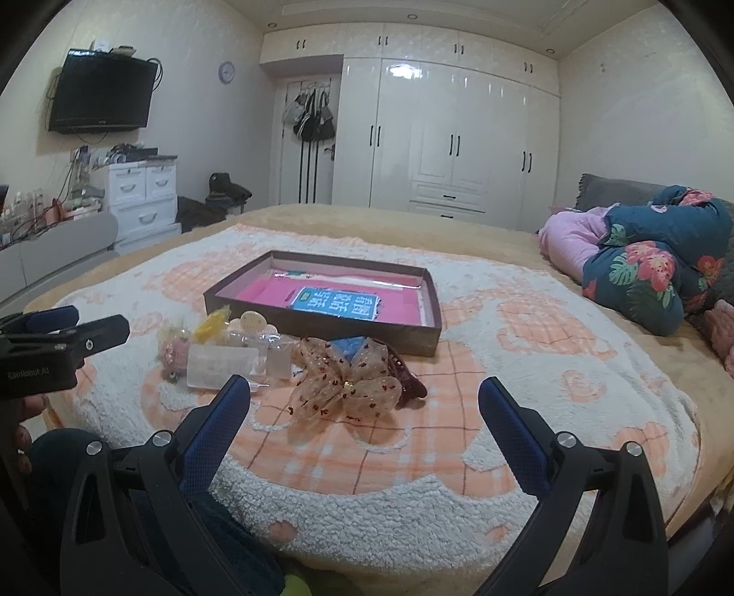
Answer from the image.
1. What is the distance between the camera and the sheer dotted bow at (x=349, y=383)? No need to be exact. Write numbers in words.
twenty-three centimetres
2. What is the distance between the camera and pixel (x=278, y=79)? No need to be exact. Write numbers in words.
two hundred sixty-seven centimetres
3. What is the distance between the camera and the shallow brown box at (x=321, y=328)? No need to be exact. Write numbers in words.
thirty-two centimetres
4. What is the distance between the camera and pixel (x=247, y=333)? No need to be exact. Write numbers in words.
twenty-seven centimetres
5. What is the distance between the camera and the pink pompom clip at (x=173, y=352)? No need to be exact. Write numbers in words.
twenty-two centimetres
6. What is the distance between the camera and pixel (x=254, y=227)? No need to be exact. Write numbers in words.
eighty-nine centimetres
7. Tell me if pixel (x=553, y=306) is farther away than pixel (x=471, y=343).
yep
